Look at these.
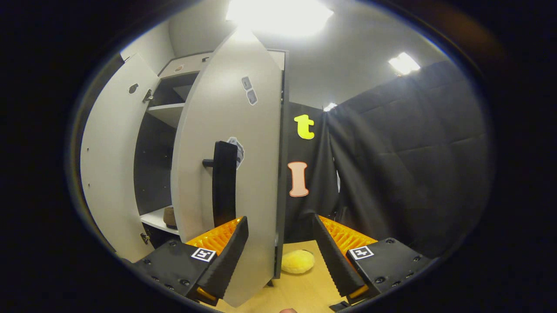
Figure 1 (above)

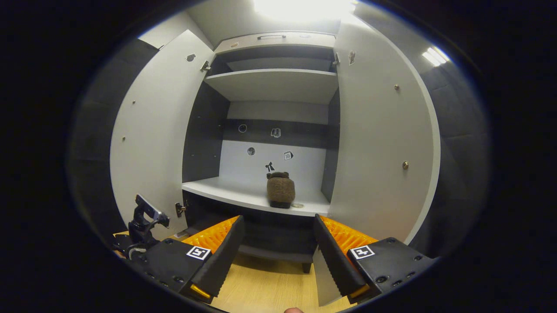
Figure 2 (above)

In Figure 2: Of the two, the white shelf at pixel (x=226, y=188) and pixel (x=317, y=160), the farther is pixel (x=317, y=160).
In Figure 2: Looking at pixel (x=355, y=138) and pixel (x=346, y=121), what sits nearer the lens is pixel (x=355, y=138).
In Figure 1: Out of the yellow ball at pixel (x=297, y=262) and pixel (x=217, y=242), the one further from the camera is the yellow ball at pixel (x=297, y=262).
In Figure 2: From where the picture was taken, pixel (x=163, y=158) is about twelve inches away.
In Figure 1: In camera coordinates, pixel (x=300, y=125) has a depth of forty-nine inches.
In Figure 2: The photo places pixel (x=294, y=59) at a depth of seventeen inches.
